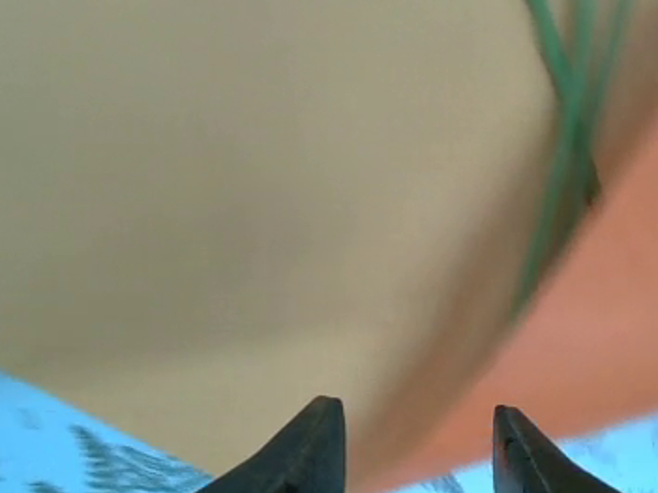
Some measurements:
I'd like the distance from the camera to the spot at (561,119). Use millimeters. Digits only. 234
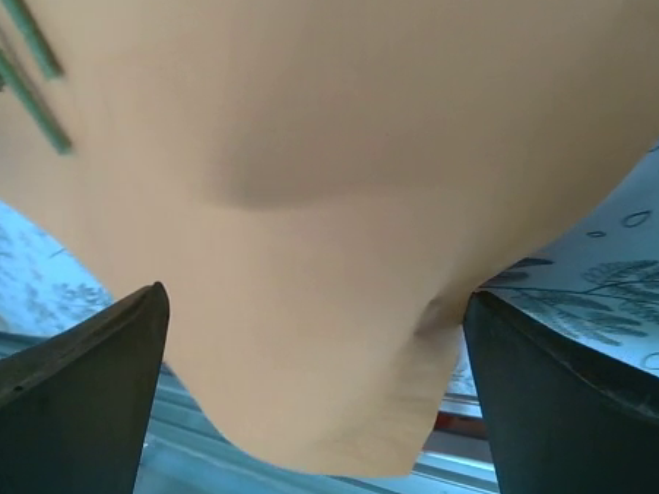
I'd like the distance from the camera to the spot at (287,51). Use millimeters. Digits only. 133
